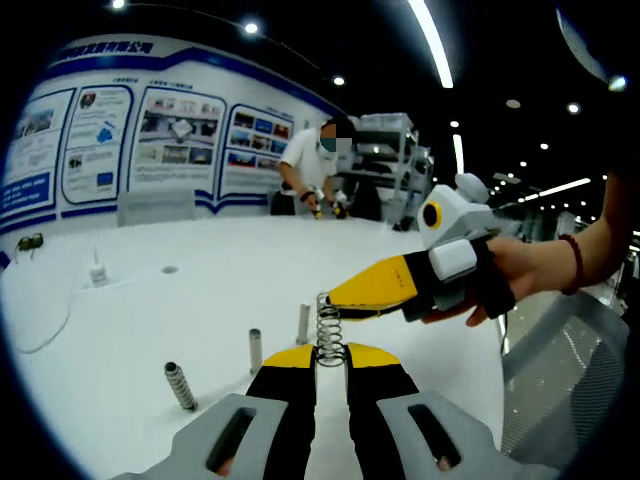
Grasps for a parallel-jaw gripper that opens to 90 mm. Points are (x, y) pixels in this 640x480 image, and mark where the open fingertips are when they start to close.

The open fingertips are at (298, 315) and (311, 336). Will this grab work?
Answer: Yes

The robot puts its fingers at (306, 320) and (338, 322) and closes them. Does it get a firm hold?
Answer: No

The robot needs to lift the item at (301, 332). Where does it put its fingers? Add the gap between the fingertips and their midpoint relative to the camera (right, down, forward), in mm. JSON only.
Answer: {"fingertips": [[284, 324], [321, 326]], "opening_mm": 45, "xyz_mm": [-26, 97, 242]}

